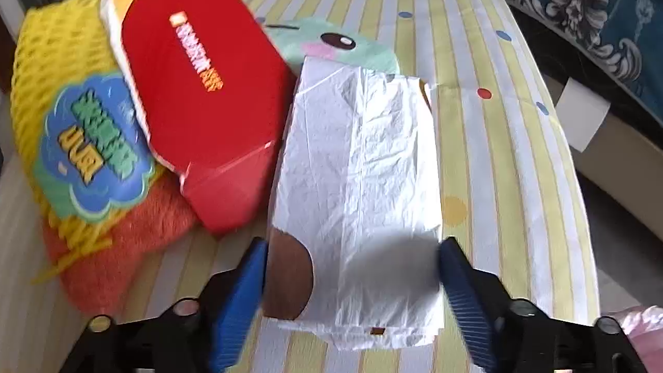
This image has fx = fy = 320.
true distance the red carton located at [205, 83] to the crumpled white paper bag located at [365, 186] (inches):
3
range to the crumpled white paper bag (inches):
5
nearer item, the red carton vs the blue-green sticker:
blue-green sticker
